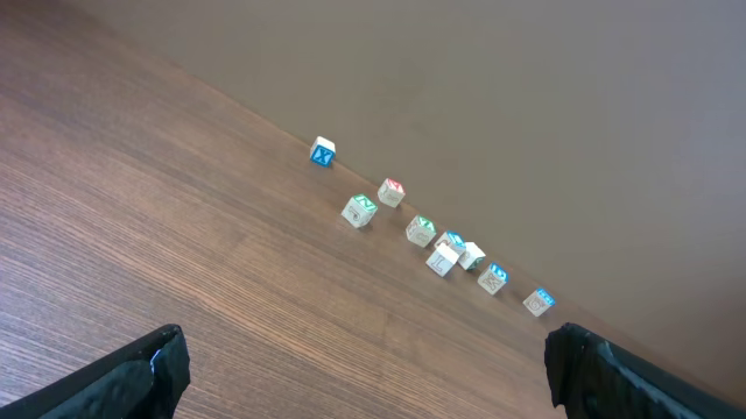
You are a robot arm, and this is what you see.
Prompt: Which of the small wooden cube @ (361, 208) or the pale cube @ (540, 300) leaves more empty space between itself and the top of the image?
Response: the pale cube

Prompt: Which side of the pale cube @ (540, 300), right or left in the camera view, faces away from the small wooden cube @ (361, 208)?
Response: right

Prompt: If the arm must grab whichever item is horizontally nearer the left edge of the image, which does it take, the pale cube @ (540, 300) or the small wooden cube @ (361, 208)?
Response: the small wooden cube

